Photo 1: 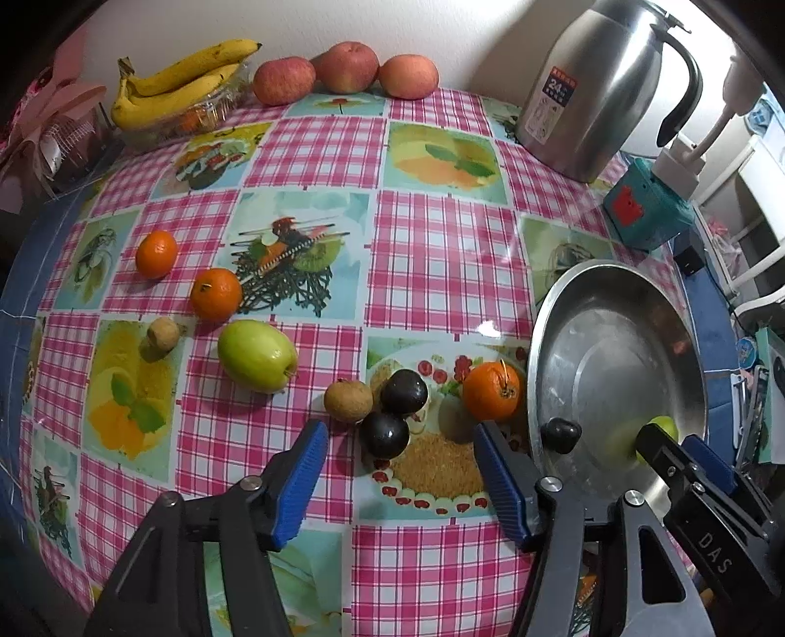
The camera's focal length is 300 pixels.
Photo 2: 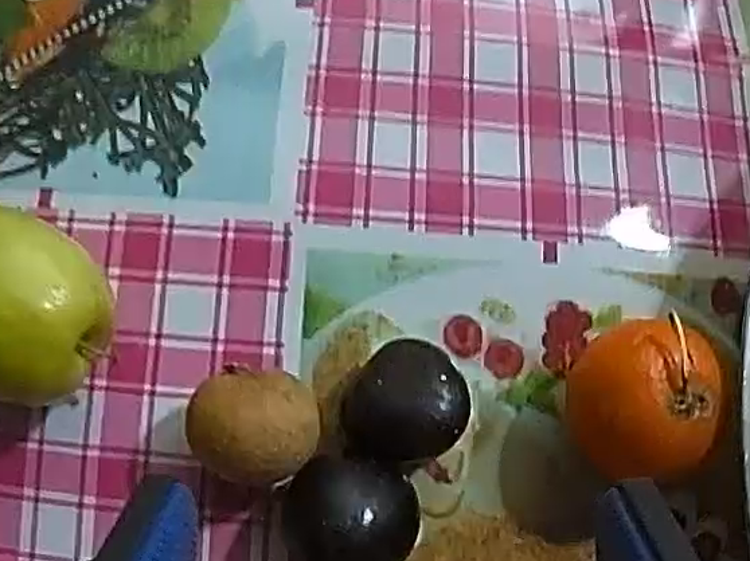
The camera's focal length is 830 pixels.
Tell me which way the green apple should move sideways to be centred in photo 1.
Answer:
right
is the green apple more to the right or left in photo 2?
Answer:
left
